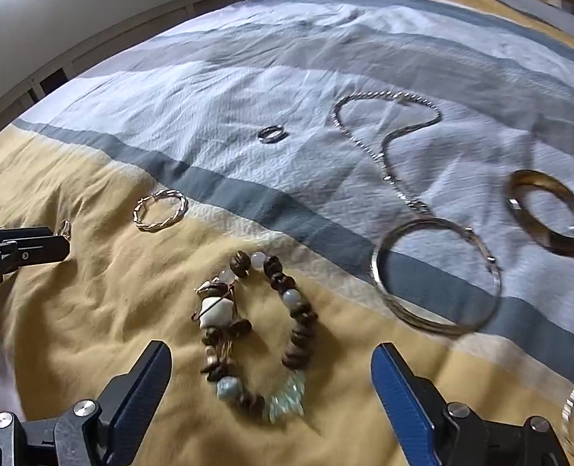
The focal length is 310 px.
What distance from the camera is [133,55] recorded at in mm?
607

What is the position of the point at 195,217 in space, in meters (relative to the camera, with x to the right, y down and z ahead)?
(-0.055, -0.010, 0.185)

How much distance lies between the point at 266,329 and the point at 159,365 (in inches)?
2.05

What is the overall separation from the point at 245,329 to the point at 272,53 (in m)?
0.38

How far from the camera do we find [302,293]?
137 millimetres

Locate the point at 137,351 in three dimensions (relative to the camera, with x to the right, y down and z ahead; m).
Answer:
(-0.072, 0.056, 0.129)

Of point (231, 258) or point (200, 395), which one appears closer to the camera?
point (200, 395)

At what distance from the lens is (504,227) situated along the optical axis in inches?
5.96

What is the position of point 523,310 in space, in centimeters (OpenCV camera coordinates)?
(11.7, 3.4, 11.6)

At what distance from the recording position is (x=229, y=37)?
51.0 centimetres

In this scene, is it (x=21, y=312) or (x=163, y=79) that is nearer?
(x=21, y=312)

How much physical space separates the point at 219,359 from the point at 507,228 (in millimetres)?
171

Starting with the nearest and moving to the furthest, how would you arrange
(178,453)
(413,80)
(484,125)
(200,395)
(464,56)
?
(178,453) < (200,395) < (484,125) < (413,80) < (464,56)

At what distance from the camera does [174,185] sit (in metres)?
0.21

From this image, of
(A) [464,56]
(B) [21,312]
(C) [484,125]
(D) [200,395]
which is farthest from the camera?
(A) [464,56]

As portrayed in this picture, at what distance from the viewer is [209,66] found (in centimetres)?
37.3

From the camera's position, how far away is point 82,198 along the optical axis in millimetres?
212

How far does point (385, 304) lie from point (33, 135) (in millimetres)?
596

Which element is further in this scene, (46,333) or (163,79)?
(163,79)

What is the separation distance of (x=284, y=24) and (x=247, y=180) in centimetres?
50.7

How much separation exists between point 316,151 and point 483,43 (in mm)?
487

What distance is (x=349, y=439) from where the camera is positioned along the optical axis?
99mm

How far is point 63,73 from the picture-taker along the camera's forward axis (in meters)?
0.98
